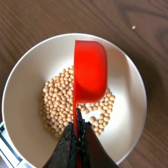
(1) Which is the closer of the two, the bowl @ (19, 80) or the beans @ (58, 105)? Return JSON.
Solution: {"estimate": "bowl"}
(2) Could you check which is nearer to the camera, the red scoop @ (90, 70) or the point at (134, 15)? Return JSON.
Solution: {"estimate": "red scoop @ (90, 70)"}
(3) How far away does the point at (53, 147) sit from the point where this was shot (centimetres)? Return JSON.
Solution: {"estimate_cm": 20.5}
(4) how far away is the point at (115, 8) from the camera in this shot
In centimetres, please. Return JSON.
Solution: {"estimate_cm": 31.7}
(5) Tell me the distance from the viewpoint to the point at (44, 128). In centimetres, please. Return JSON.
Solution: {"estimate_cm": 22.2}
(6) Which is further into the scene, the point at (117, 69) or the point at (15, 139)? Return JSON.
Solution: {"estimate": "point at (117, 69)"}
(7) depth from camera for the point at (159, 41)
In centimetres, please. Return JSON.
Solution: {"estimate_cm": 29.2}
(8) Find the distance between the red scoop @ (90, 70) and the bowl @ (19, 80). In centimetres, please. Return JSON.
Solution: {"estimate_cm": 12.5}
